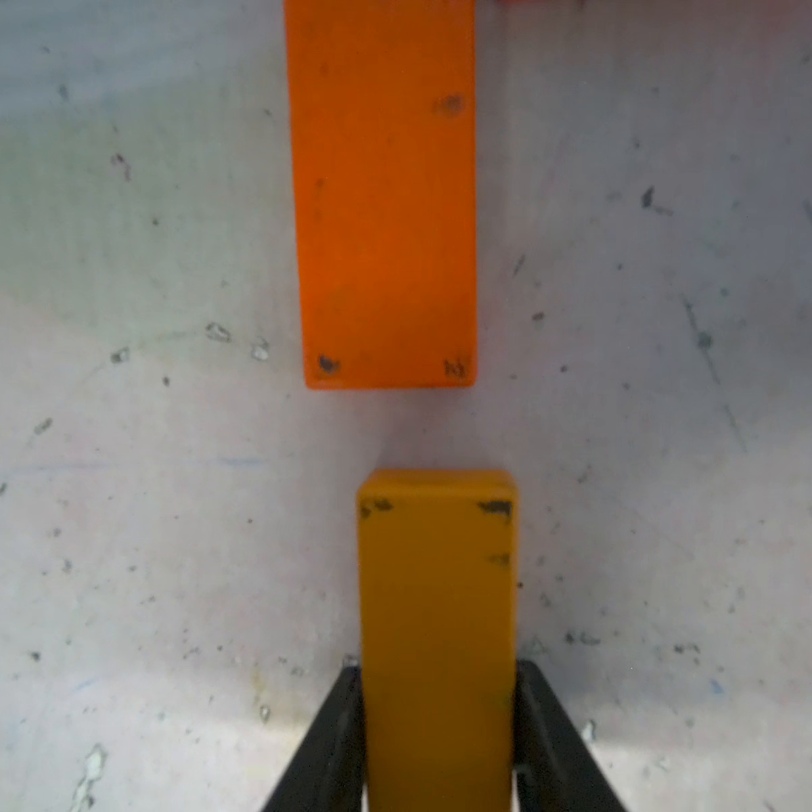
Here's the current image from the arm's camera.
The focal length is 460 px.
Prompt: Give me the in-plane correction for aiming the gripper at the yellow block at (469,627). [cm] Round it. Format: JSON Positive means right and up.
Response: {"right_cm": 1, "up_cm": 2}

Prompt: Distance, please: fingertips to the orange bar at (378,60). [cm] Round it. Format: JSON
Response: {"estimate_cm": 10}

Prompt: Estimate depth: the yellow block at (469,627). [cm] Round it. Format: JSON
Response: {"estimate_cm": 8}

